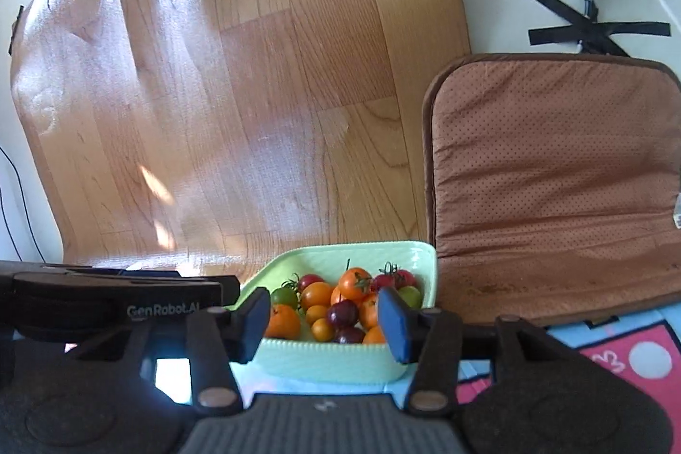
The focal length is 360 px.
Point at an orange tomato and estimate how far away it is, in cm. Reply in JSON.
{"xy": [316, 293], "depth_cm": 34.5}
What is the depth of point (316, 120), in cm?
39.3
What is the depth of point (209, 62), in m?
0.386
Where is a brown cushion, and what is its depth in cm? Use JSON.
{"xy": [556, 156], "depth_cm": 33.0}
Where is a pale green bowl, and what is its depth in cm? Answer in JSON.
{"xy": [308, 360], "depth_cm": 23.8}
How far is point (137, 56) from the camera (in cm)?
41.0
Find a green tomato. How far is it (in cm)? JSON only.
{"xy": [281, 295], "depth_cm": 34.3}
